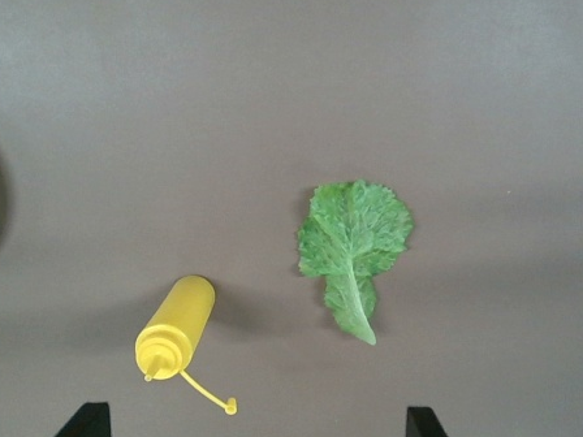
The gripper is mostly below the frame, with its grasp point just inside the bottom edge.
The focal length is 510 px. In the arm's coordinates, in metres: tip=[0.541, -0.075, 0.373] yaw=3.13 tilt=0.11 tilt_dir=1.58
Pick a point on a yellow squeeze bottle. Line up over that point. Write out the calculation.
Yellow squeeze bottle: at (169, 337)
Going straight down, the gripper lands at: (281, 213)
Error right in the image ≈ -0.089 m
Error up in the image ≈ -0.076 m
Image right, in the arm's axes = (cos(yaw), sin(yaw)) = (cos(3.13), sin(3.13)) = (-1.000, 0.012)
Image up, in the arm's axes = (-sin(yaw), cos(yaw)) = (-0.012, -1.000)
Move = error right * image right + error up * image up = -0.089 * (-1.000, 0.012) + (-0.076) * (-0.012, -1.000) = (0.090, 0.075) m
New position = tip + move = (0.541, -0.075) + (0.090, 0.075) = (0.631, 0.000) m
Length of the move = sqrt(0.090^2 + 0.075^2) = 0.117 m
Already lined up (within 0.02 m)? 0.117 >= 0.02, so no
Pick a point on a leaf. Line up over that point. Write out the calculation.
Leaf: at (354, 232)
Going straight down, the gripper lands at: (281, 213)
Error right in the image ≈ 0.075 m
Error up in the image ≈ -0.017 m
Image right, in the arm's axes = (cos(yaw), sin(yaw)) = (cos(3.13), sin(3.13)) = (-1.000, 0.012)
Image up, in the arm's axes = (-sin(yaw), cos(yaw)) = (-0.012, -1.000)
Move = error right * image right + error up * image up = 0.075 * (-1.000, 0.012) + (-0.017) * (-0.012, -1.000) = (-0.075, 0.018) m
New position = tip + move = (0.541, -0.075) + (-0.075, 0.018) = (0.466, -0.057) m
Length of the move = sqrt((-0.075)^2 + 0.018^2) = 0.077 m
Already lined up (within 0.02 m)? 0.077 >= 0.02, so no
